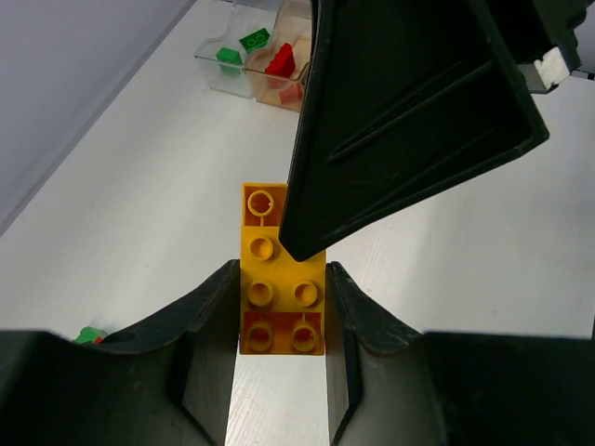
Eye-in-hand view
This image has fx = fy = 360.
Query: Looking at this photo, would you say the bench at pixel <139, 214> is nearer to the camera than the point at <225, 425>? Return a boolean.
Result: False
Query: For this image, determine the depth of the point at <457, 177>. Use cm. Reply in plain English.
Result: The point at <457, 177> has a depth from the camera of 10.0 cm.
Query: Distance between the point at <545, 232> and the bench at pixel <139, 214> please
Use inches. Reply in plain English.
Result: The actual distance between the point at <545, 232> and the bench at pixel <139, 214> is close to 19.6 in.
